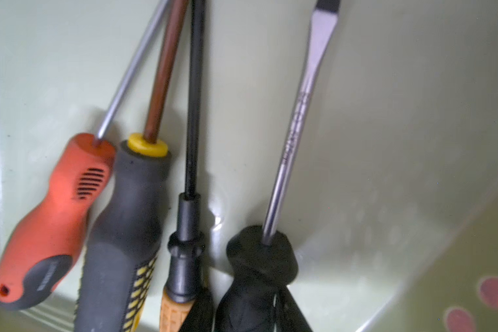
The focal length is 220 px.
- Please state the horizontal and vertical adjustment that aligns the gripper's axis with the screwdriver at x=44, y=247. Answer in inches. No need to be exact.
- 3 in to the left, 1 in up.
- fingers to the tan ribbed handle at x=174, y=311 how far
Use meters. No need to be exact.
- 0.03 m.
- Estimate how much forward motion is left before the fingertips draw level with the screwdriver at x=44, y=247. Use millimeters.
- 5 mm.
